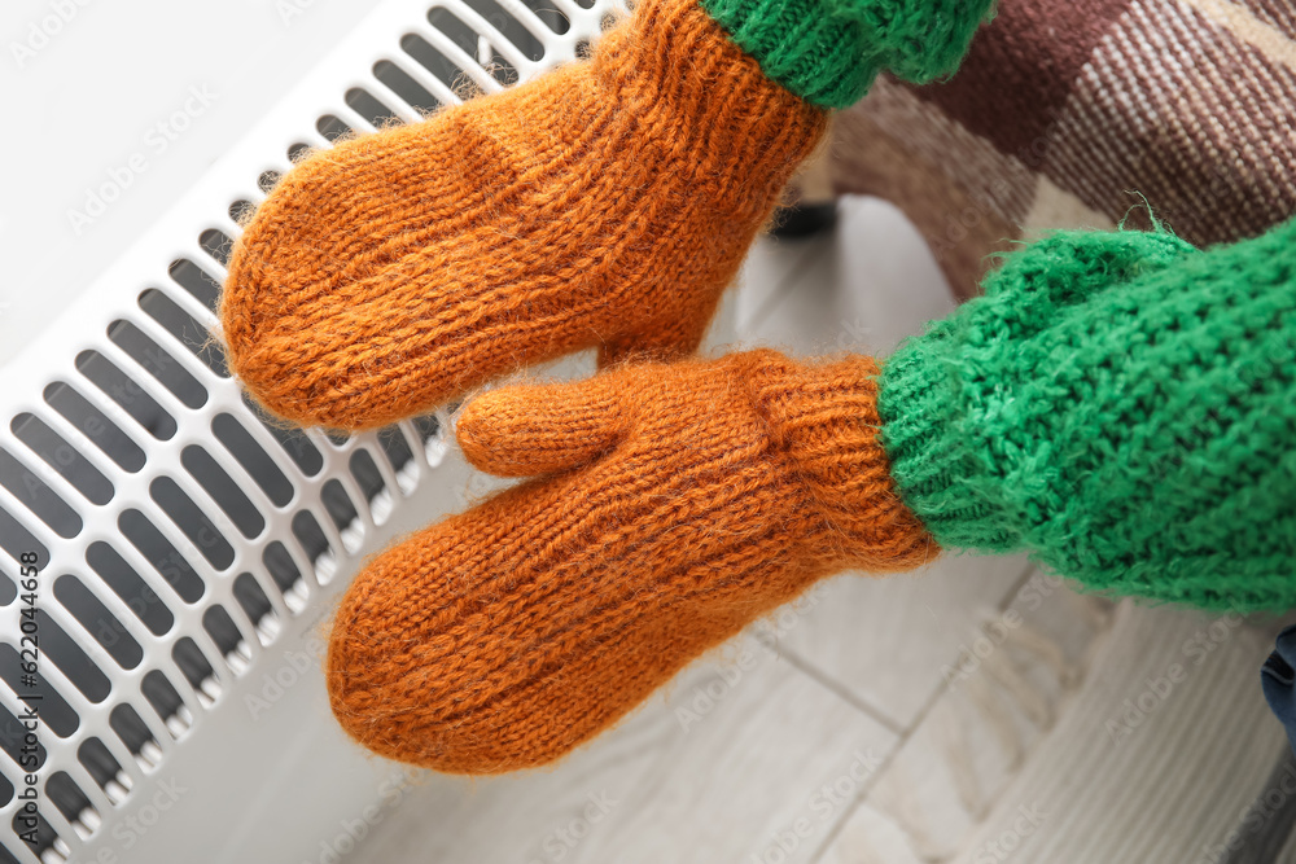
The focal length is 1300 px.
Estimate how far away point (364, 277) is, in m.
0.506
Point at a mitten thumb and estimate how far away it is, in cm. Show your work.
Location: (542, 426)
Endpoints: (459, 443), (622, 409)
Span in the image = sqrt((622 - 459)^2 + (443 - 409)^2) = 167 px
Actual span: about 6.3 cm
Distance = focal length * actual span / span in the image = 1300 * 6.3 / 167 = 49.0 cm
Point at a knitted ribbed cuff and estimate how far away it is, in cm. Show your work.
Location: (940, 448)
Endpoints: (903, 347), (979, 549)
Span in the image = sqrt((979 - 903)^2 + (549 - 347)^2) = 216 px
Actual span: about 7.7 cm
Distance = focal length * actual span / span in the image = 1300 * 7.7 / 216 = 46.3 cm
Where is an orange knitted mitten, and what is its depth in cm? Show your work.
Location: (613, 553)
Endpoints: (333, 709), (872, 403)
Span in the image = sqrt((872 - 333)^2 + (709 - 403)^2) = 620 px
Actual span: about 23.8 cm
Distance = focal length * actual span / span in the image = 1300 * 23.8 / 620 = 49.9 cm
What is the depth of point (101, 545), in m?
0.507
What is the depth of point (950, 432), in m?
0.454
